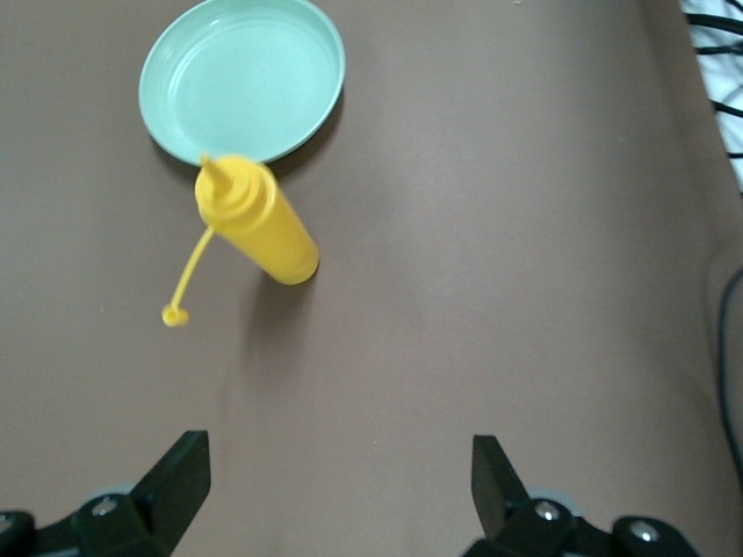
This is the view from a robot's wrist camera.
**Question:** In this picture, the mint-green plate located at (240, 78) is left of the gripper or right?
**Answer:** left

**Question:** In this picture, the yellow squeeze bottle is left of the gripper or right?
**Answer:** left

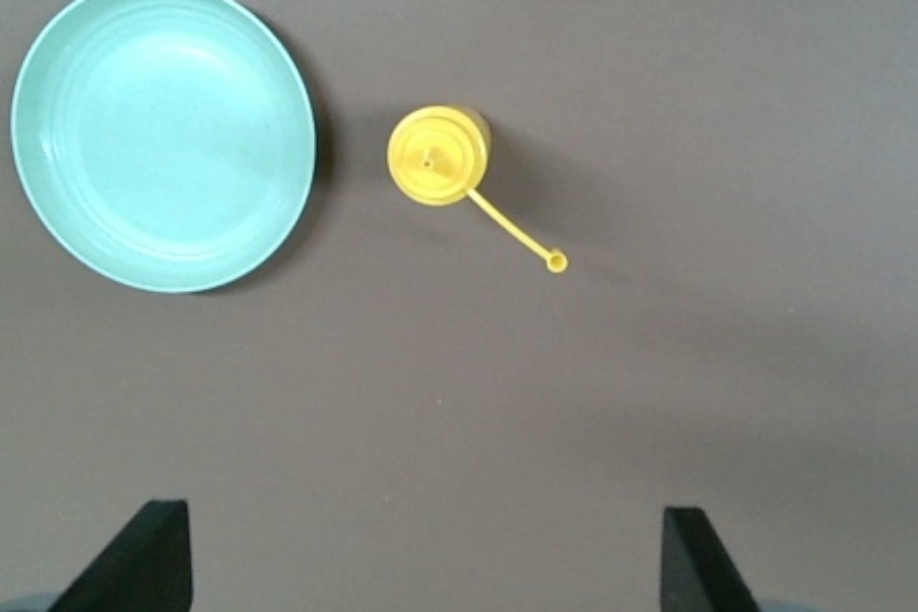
**Question:** In this picture, the mint-green plate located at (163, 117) is left of the gripper or right?
**Answer:** left

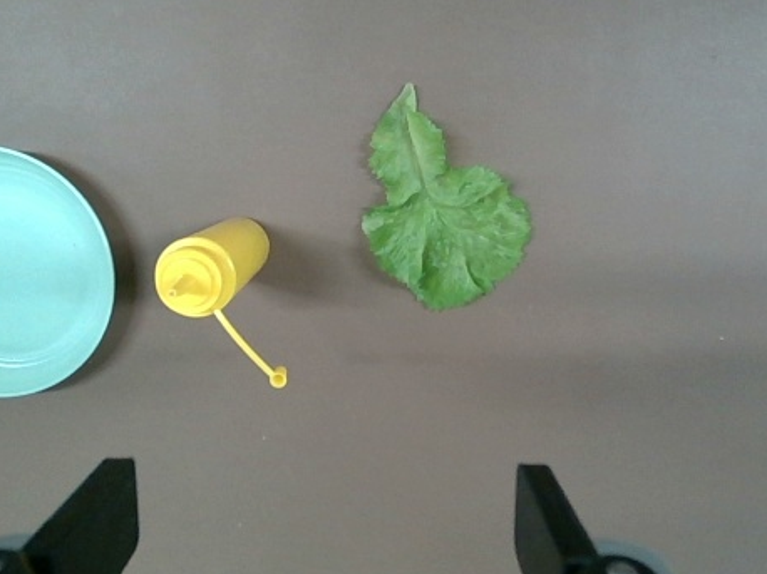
**Question:** In this picture, the yellow squeeze bottle is left of the gripper or right?
**Answer:** left

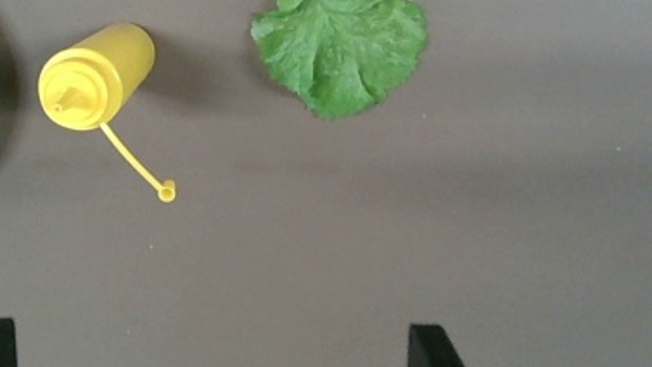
**Question:** In this picture, the yellow squeeze bottle is left of the gripper or right?
**Answer:** left

